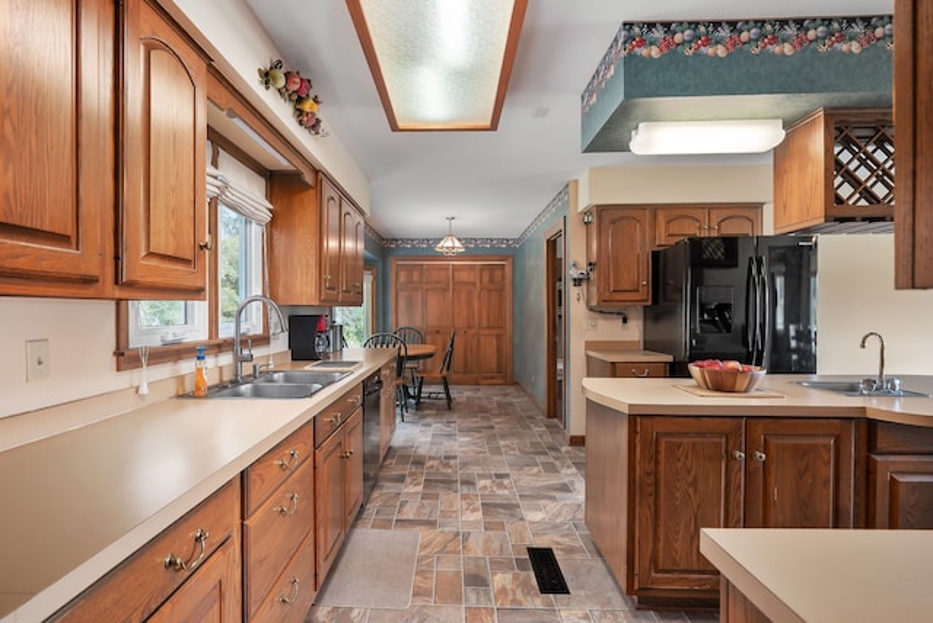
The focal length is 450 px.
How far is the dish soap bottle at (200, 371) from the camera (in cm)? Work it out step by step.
Opposite edges: (202, 346), (200, 397)
Real span ≈ 20.7 cm
Span in the image = √((202 - 200)² + (397 - 346)²) = 51 px
Depth = focal length · real span / span in the image = 450 · 20.7 / 51 = 182.6 cm
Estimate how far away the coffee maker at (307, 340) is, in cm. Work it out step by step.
Opposite edges: (307, 314), (307, 360)
Real span ≈ 32.1 cm
Span in the image = 360 - 314 = 46 px
Depth = focal length · real span / span in the image = 450 · 32.1 / 46 = 314.0 cm
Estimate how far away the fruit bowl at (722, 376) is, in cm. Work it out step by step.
Opposite edges: (688, 369), (765, 373)
Real span ≈ 34.4 cm
Span in the image = √((765 - 688)² + (373 - 369)²) = 77 px
Depth = focal length · real span / span in the image = 450 · 34.4 / 77 = 201.0 cm
